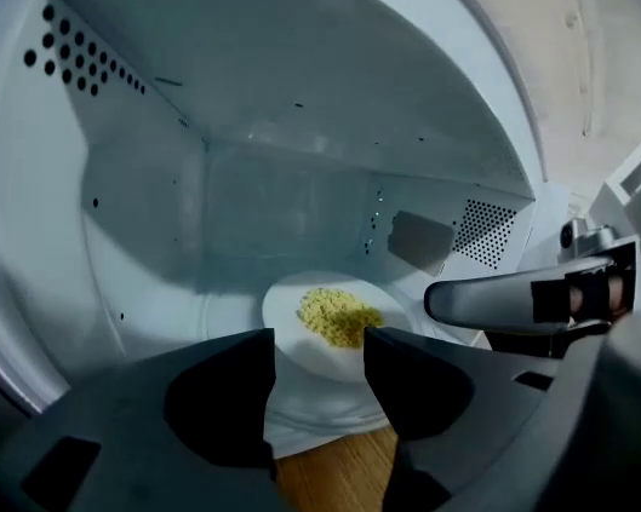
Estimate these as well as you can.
The distance between the lens and the white plate at (x=314, y=355) is 14 centimetres.
The distance between the lens and point (x=275, y=276) is 25 centimetres.
The distance between the lens and point (x=293, y=212) is 29 centimetres.
